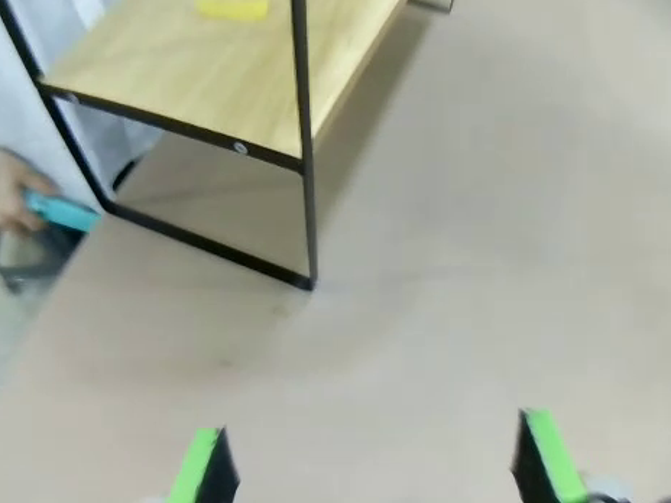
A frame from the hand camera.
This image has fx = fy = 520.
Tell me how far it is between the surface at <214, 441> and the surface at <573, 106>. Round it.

52cm

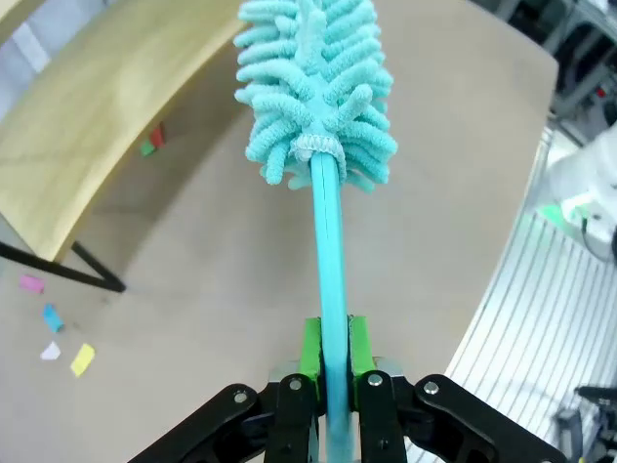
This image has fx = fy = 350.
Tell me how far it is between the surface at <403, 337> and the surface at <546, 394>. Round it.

40cm

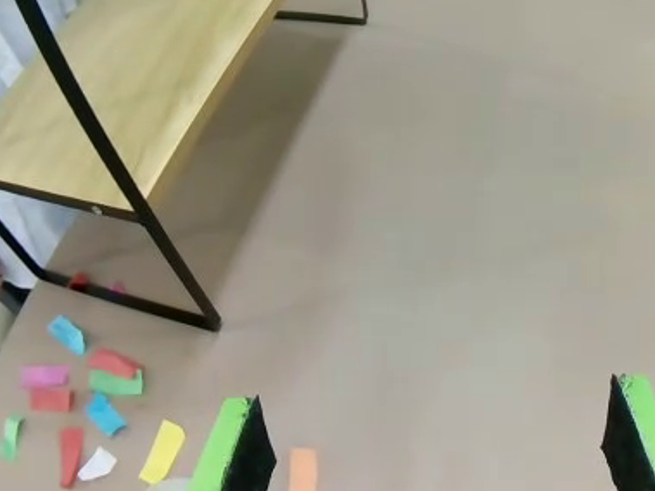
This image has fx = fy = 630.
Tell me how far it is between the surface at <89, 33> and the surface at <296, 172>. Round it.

23cm

